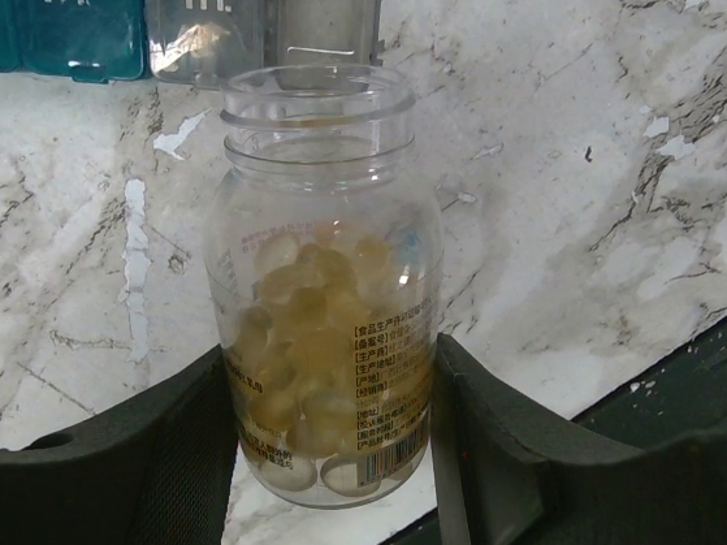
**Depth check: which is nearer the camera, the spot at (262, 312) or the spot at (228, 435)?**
spot at (262, 312)

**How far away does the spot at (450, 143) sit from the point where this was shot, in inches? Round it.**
6

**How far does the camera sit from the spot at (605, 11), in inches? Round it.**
6

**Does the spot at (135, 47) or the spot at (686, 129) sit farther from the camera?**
spot at (686, 129)

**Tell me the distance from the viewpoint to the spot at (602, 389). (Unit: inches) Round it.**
8

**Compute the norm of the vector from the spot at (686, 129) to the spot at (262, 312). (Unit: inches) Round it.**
6

